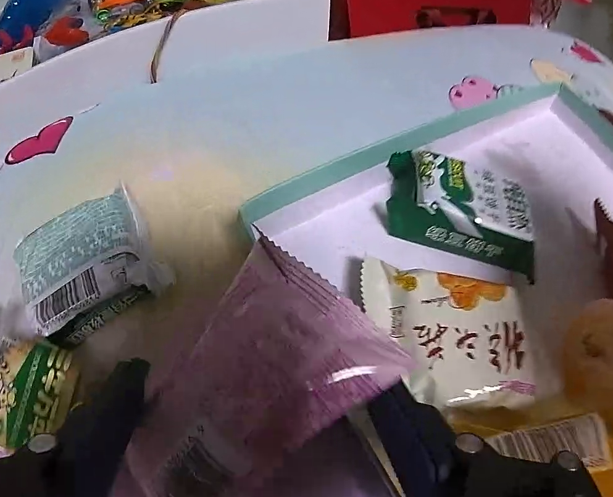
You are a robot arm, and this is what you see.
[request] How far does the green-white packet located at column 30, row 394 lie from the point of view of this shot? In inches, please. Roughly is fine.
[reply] about 4 inches
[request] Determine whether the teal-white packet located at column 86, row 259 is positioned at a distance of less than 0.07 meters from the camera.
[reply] no
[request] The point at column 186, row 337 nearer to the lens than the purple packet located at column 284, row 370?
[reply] no
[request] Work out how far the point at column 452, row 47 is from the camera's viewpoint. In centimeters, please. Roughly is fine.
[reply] about 30 centimeters
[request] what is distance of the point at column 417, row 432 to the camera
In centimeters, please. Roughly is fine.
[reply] about 8 centimeters
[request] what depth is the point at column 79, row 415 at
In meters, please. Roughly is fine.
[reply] about 0.07 meters
